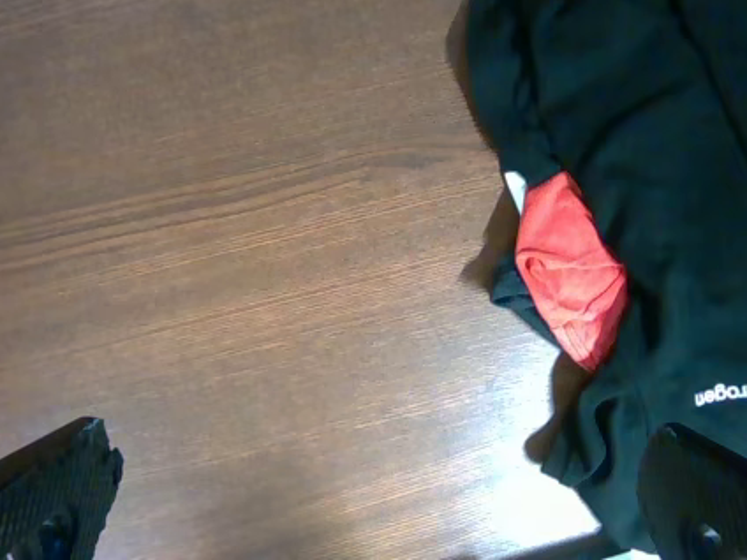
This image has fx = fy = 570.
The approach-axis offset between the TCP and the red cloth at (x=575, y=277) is 29.8cm.
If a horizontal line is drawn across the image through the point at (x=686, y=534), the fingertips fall above it.
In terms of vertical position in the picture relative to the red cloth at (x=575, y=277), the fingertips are further down.
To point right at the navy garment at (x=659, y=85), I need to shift 20.2cm to the right and 0.4cm up.
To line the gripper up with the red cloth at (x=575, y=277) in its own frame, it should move 14.3cm to the right and 12.6cm down.
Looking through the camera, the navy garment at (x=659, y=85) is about 40.8cm away.
